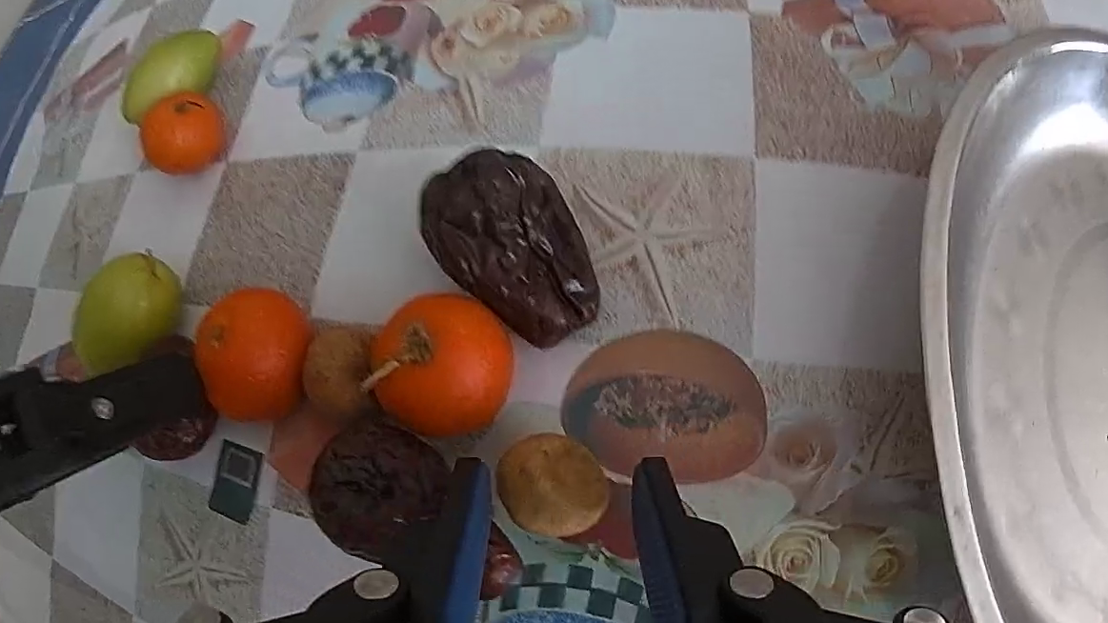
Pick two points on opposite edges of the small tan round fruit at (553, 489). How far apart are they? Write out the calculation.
Real size ≈ 2.3 cm
Edge pixels: (553, 433), (553, 536)
Apparent size = 536 − 433 = 103 px
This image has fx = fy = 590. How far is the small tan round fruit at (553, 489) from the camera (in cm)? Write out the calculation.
Depth = focal length × real size ÷ apparent size = 590 × 2.3 ÷ 103 = 13.2 cm
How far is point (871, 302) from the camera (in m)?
0.141
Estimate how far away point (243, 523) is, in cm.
15.6
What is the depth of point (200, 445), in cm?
15.2
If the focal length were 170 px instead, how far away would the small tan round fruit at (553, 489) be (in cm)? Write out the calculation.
Depth = focal length × real size ÷ apparent size = 170 × 2.3 ÷ 103 = 3.8 cm
